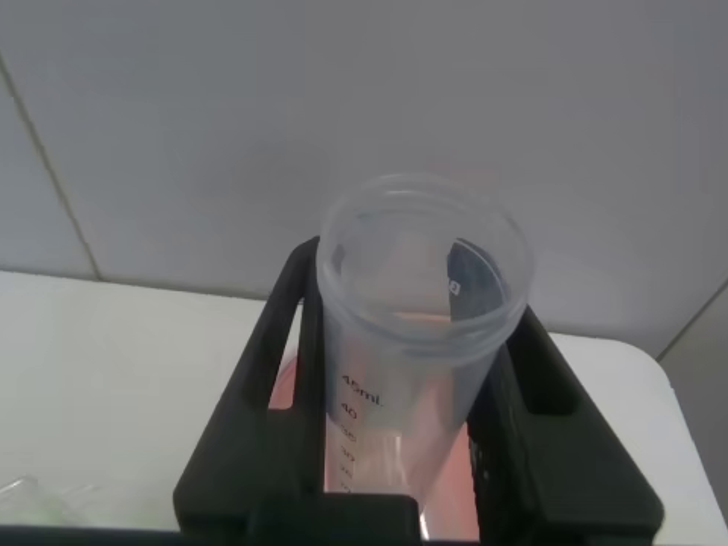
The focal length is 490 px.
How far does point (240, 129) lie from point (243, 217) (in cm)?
5.9

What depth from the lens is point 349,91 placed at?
233 mm

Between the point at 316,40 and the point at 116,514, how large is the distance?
247 mm

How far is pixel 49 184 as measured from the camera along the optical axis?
287 millimetres

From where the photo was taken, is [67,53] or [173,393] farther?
[173,393]

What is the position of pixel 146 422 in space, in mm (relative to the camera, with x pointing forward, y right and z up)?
(273, -123, -85)

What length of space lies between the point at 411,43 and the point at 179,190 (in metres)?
0.153

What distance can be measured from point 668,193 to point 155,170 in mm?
278

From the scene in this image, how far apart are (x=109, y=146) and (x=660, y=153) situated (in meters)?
0.285

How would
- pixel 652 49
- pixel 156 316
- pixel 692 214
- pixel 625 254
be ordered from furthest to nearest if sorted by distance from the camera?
pixel 156 316 → pixel 625 254 → pixel 692 214 → pixel 652 49

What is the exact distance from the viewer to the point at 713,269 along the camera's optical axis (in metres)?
0.296

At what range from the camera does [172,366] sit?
30.1 centimetres

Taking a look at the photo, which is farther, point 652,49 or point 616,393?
point 616,393

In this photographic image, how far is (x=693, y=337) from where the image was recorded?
33.9 centimetres

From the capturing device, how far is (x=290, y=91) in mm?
235

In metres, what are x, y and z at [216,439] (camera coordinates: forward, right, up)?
(0.072, -0.022, -0.025)

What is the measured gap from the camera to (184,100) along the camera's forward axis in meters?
0.242

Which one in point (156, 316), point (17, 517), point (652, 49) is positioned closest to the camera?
point (652, 49)

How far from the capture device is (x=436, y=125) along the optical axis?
24.3 cm

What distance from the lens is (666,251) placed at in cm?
28.9

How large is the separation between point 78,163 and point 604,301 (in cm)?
33.1

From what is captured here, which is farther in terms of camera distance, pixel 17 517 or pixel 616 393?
pixel 616 393

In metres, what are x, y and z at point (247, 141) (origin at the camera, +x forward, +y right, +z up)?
(0.257, -0.061, 0.069)
